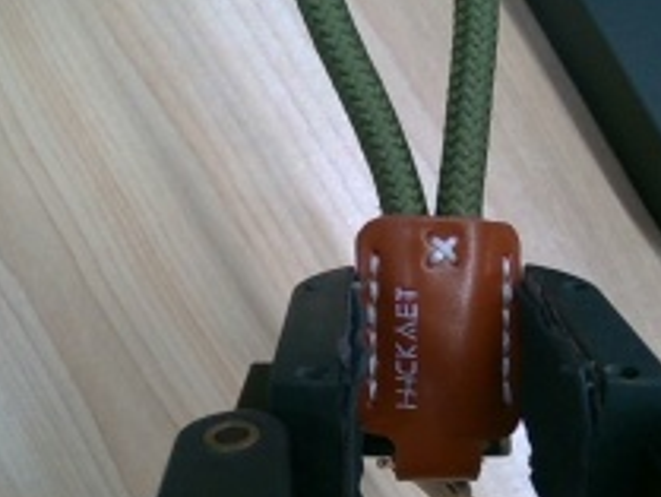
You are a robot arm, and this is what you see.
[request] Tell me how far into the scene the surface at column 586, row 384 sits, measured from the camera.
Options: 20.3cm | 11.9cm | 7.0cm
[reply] 7.0cm
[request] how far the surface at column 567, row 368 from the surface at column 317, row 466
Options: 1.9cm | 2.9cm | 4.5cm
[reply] 2.9cm
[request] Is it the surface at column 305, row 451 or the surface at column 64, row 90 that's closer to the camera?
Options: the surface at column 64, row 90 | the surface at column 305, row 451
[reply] the surface at column 305, row 451
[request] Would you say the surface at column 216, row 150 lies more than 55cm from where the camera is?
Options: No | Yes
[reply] No
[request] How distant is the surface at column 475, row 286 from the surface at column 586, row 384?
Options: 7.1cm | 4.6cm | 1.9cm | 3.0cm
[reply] 1.9cm
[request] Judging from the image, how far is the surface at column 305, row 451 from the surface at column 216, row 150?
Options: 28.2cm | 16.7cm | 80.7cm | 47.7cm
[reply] 16.7cm
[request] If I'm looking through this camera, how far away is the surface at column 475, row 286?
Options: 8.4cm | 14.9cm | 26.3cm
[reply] 8.4cm
